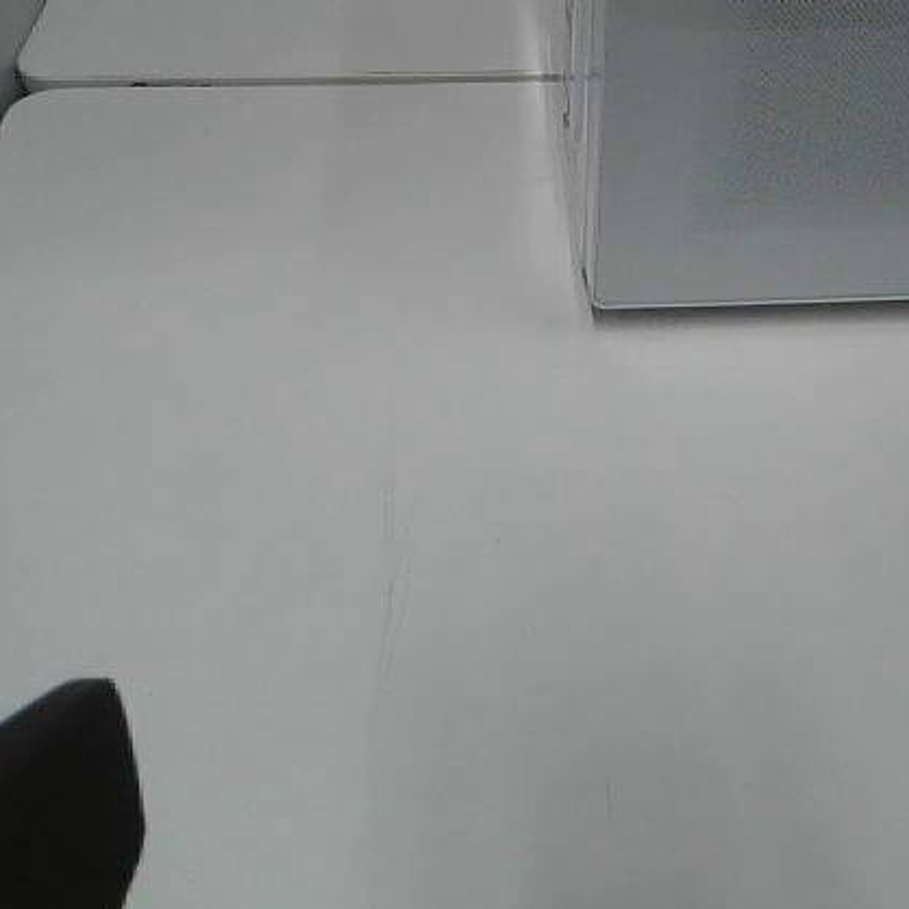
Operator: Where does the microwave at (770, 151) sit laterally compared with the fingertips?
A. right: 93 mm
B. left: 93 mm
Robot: A
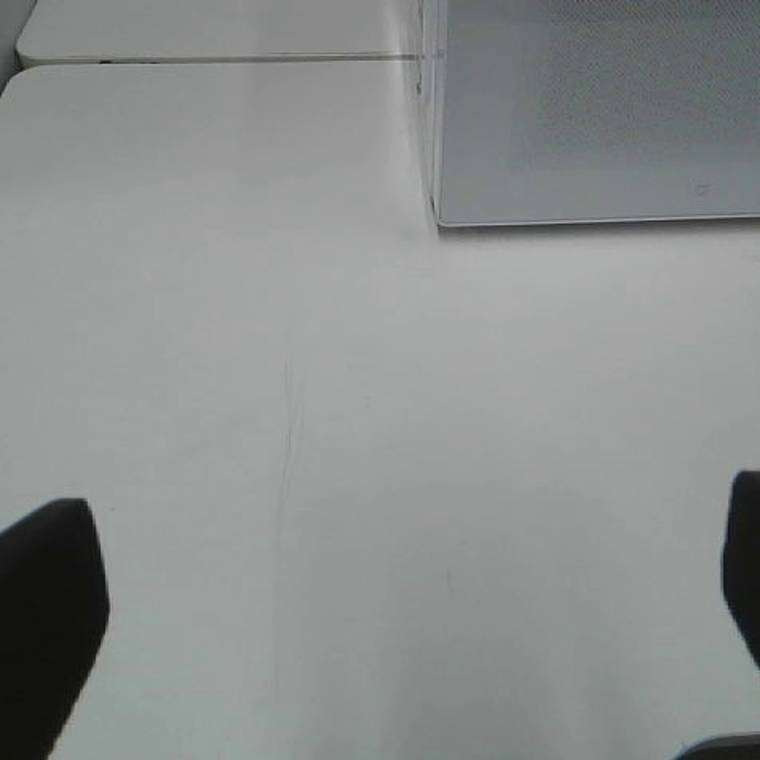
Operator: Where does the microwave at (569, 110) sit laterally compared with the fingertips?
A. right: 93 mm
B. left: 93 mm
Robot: A
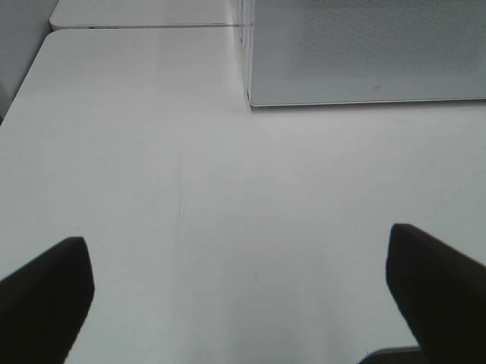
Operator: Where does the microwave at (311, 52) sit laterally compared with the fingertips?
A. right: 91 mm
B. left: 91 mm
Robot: A
